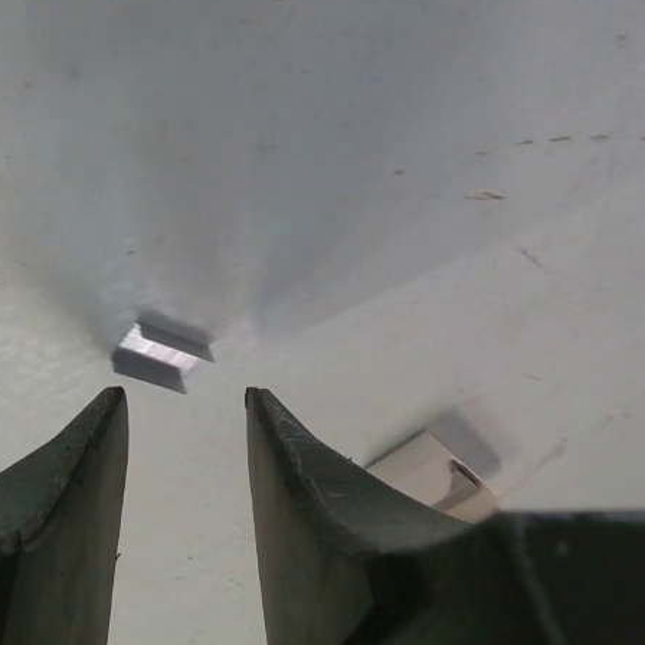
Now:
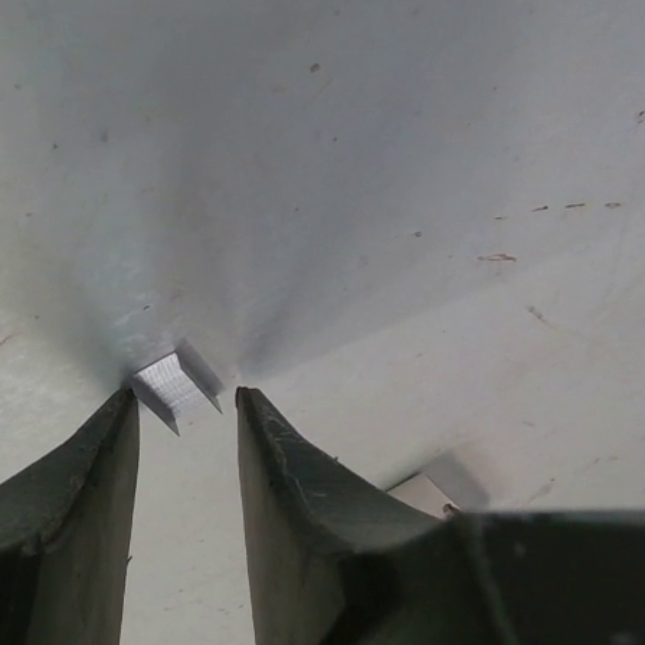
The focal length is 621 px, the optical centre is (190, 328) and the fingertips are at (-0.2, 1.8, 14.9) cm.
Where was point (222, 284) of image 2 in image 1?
[205, 228]
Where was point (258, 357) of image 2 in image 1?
[248, 306]
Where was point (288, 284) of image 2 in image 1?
[272, 227]
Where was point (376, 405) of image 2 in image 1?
[373, 357]
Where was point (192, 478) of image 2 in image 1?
[193, 437]
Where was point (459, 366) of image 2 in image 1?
[456, 314]
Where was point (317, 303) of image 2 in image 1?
[303, 246]
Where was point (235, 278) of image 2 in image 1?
[218, 221]
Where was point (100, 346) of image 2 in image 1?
[87, 295]
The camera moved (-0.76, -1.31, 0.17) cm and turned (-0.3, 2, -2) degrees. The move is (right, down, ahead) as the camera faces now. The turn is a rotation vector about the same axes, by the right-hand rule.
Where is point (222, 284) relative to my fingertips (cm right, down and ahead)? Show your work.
In image 1: (205, 228)
Lens distortion: small
Corrected for the turn = (205, 228) rotated by (0.3, -2, 2) degrees = (187, 225)
Parallax in y = 225 - 284 = -59 px
Pixels from centre = 225 - 328 = -103 px
Depth = (focal length * move down - pixels from centre * move ahead) / parallax = (621 * (-1.31) - (-103) * 0.17) / (-59) = (-813.51 - (-17.51)) / (-59) = -796 / (-59) = 13.5 cm
Right of the camera = (x - centre x) * depth / focal length = (222 - 190) * 13.5 / 621 = 0.7 cm
Down from the camera = (y - centre y) * depth / focal length = (284 - 328) * 13.5 / 621 = -1.0 cm
From the fingertips = (right, down, depth) - fingertips = (0.7, -1.0, 13.5) - (-0.2, 1.8, 14.9) = (0.9, -2.8, -1.4) cm
Is that point where the fingertips would close? no
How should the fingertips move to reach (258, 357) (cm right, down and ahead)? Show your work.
In image 1: (248, 306)
Lens distortion: small
Corrected for the turn = (248, 306) rotated by (0.3, -2, 2) degrees = (227, 304)
Parallax in y = 304 - 357 = -53 px
Pixels from centre = 304 - 328 = -24 px
Depth = (focal length * move down - pixels from centre * move ahead) / parallax = (621 * (-1.31) - (-24) * 0.17) / (-53) = (-813.51 - (-4.08)) / (-53) = -809.43 / (-53) = 15.3 cm
Right of the camera = (x - centre x) * depth / focal length = (258 - 190) * 15.3 / 621 = 1.7 cm
Down from the camera = (y - centre y) * depth / focal length = (357 - 328) * 15.3 / 621 = 0.7 cm
From the fingertips = (right, down, depth) - fingertips = (1.7, 0.7, 15.3) - (-0.2, 1.8, 14.9) = (1.9, -1.1, 0.4) cm
Is that point where the fingertips would close? maybe
